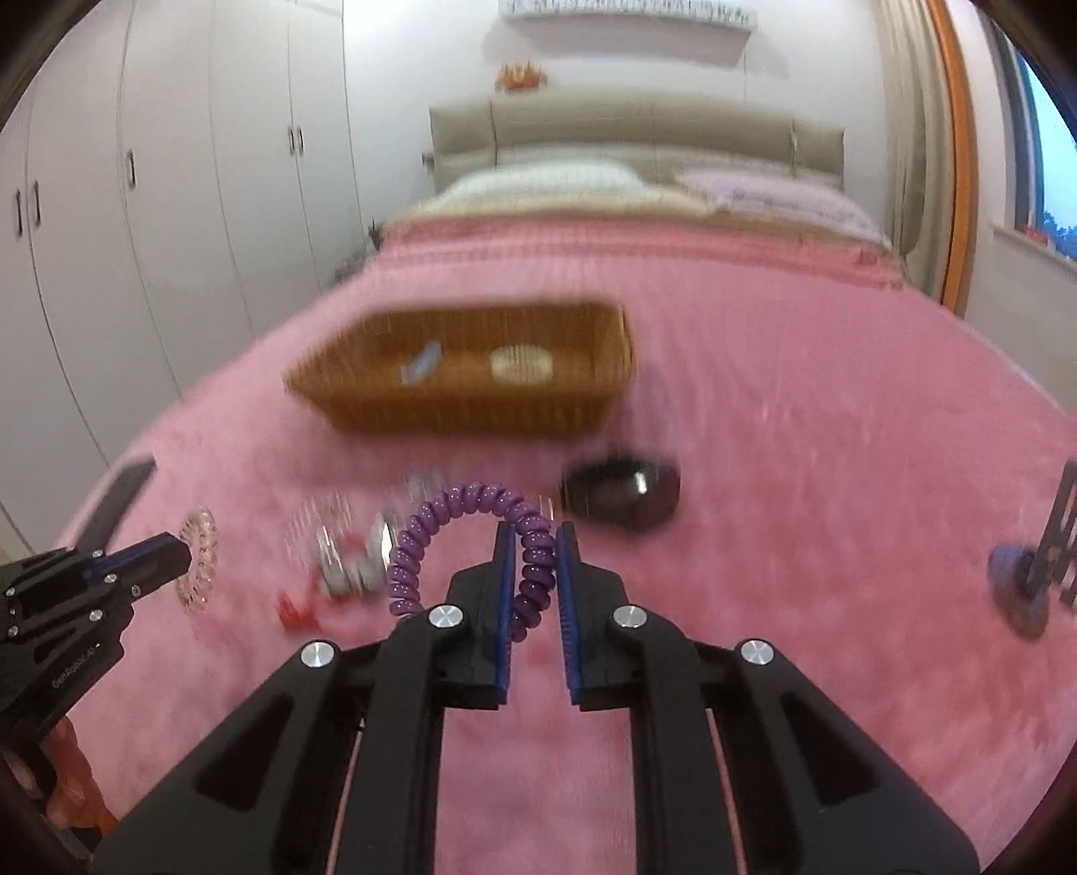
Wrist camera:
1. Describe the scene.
A bedroom with a large bed covered by a pink blanket, with pillows and a padded headboard at the far end. A brown basket and several small items lie on the bed, and black gripper jaws reach in from the bottom of the view. White wardrobes line the left wall, and there is a curtain and a window on the right.
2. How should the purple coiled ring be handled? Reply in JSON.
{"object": "purple coiled ring", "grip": "pinch one side of the ring lightly", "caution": "avoid pulling hard, as the coil may stretch"}
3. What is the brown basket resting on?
The brown basket is on the pink blanket covering the bed.
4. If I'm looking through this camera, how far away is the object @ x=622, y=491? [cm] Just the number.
22.5
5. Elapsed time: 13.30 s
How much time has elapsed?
13.30 s
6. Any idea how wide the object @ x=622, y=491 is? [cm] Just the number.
4.5
